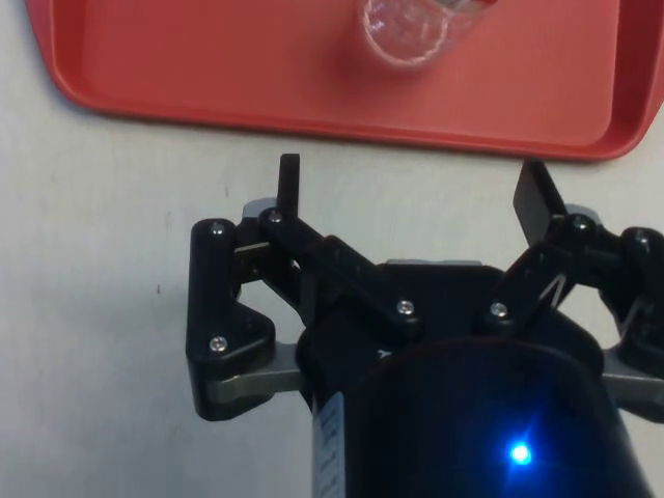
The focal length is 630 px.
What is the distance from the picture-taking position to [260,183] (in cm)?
38.1

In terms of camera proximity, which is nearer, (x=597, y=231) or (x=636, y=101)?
(x=597, y=231)

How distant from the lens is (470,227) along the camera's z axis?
0.398 meters

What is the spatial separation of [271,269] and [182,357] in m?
0.218

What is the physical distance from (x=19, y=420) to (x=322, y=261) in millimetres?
293

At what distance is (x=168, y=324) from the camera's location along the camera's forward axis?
14.77 inches

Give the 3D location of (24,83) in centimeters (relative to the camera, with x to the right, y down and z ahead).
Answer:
(-17.8, -10.2, 36.5)

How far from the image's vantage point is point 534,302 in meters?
0.138

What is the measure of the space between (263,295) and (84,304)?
0.103 metres

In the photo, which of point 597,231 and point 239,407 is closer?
point 239,407

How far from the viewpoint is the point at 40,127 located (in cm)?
36.6

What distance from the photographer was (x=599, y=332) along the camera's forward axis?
0.408 metres

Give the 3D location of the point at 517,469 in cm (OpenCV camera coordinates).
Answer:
(2.9, 3.3, 9.9)

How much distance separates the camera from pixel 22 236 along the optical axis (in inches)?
14.39

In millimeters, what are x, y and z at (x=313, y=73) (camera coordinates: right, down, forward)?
(-12, -114, 384)

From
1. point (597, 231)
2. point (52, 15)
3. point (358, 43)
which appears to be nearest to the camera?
point (597, 231)

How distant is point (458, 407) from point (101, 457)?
319mm

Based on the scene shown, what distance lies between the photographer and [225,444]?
0.381 metres

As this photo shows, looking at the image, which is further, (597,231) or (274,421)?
(274,421)

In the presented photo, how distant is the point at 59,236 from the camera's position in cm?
36.8

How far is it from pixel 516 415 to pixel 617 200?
344 mm

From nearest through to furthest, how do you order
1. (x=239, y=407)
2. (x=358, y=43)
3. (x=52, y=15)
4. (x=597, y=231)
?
(x=239, y=407), (x=597, y=231), (x=52, y=15), (x=358, y=43)

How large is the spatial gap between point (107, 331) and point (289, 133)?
0.523 feet
